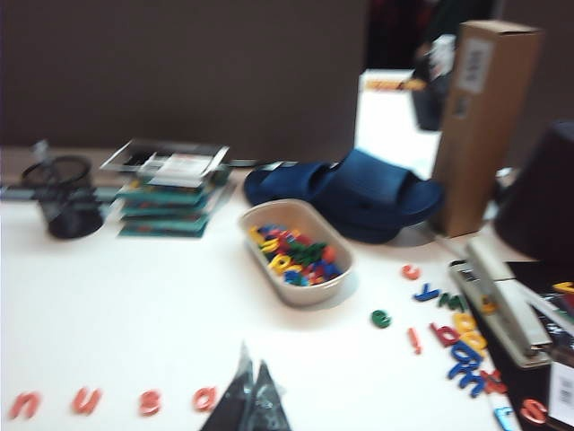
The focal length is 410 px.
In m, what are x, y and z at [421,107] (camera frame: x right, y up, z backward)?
(0.338, 0.280, -1.073)

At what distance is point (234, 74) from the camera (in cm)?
68.7

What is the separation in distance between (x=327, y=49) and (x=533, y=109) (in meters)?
0.358

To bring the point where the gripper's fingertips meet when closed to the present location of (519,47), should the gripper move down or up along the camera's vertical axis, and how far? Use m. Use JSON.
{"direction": "up", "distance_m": 0.230}

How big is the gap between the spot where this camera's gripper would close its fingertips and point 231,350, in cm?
38.1

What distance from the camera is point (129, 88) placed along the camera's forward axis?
708 mm

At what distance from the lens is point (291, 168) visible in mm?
683

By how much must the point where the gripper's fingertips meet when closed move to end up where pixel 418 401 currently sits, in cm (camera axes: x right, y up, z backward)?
(13.4, -14.8, -31.0)

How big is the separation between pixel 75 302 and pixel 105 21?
0.434m

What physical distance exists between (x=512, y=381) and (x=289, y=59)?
0.544 meters

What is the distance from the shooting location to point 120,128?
754 mm

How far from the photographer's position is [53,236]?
62.5cm

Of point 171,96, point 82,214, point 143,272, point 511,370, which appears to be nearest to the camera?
point 511,370

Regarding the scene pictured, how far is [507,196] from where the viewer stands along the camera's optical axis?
24.44 inches

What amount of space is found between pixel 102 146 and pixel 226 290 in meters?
0.434

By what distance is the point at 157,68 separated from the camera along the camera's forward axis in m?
0.686

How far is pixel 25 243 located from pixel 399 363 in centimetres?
55.2

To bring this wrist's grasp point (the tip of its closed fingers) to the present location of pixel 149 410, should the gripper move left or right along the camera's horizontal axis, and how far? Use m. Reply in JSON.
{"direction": "left", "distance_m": 0.128}

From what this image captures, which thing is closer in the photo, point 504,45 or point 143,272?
point 504,45

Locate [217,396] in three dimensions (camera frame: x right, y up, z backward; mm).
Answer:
(-75, -182, -410)

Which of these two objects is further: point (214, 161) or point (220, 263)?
point (214, 161)

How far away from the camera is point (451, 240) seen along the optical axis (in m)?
0.618

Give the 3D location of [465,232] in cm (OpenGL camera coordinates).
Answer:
(26.5, -2.7, -62.8)

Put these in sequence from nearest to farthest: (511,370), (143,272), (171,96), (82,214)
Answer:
(511,370)
(143,272)
(82,214)
(171,96)

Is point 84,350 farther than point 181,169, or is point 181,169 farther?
point 181,169

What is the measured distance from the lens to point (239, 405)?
0.265 ft

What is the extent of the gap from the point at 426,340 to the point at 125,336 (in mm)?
344
